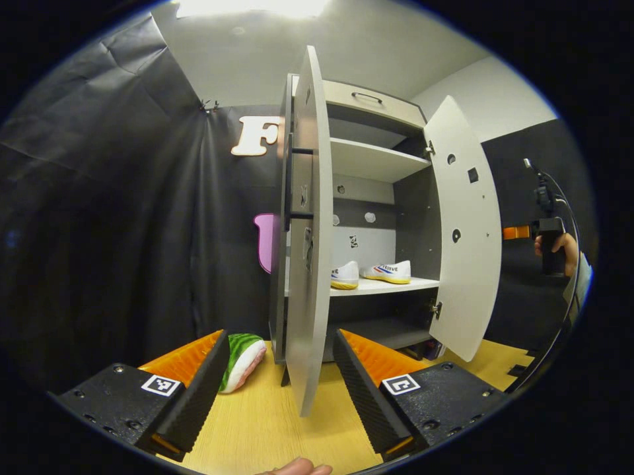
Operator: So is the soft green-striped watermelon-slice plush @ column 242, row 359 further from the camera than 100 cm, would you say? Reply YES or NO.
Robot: NO.
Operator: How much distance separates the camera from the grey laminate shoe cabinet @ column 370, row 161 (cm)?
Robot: 66.1
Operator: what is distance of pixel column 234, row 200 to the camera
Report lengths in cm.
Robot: 87.1
